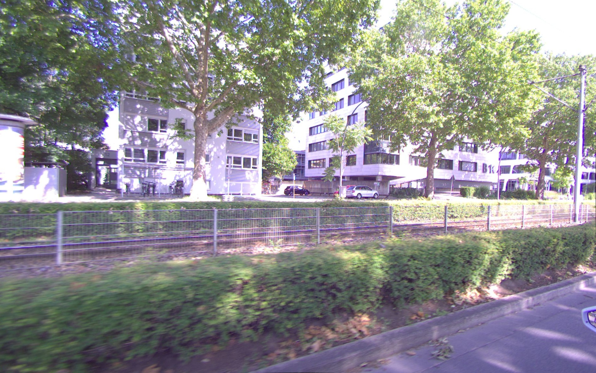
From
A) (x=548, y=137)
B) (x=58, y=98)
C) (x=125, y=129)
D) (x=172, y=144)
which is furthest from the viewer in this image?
(x=548, y=137)

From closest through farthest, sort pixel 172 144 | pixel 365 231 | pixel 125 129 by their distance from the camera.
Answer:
1. pixel 365 231
2. pixel 125 129
3. pixel 172 144

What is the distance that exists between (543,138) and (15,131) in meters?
58.3

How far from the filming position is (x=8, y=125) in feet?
51.8

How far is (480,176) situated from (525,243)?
200 ft

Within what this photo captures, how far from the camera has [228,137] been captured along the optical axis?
3312 centimetres

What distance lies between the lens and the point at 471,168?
5626cm

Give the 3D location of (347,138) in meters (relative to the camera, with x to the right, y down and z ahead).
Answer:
(4.35, -4.42, 27.97)

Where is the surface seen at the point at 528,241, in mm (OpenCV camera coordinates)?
(3537, 782, 4740)

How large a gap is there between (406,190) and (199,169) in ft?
87.0

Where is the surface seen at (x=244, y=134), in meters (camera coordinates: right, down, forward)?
(-6.93, -6.52, 38.13)

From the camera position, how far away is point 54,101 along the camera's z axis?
61.0 ft

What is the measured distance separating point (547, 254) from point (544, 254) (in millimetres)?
269

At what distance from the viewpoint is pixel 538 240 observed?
487cm

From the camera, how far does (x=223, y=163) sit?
32789 millimetres

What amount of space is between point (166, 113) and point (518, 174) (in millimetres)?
78033

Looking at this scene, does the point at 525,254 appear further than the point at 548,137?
No

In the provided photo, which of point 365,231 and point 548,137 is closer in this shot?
point 365,231

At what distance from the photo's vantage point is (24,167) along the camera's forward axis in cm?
1877

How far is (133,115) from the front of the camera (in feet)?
93.6

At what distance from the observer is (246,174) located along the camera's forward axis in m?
34.1

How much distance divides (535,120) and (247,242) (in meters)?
48.3

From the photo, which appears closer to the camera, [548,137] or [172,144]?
[172,144]
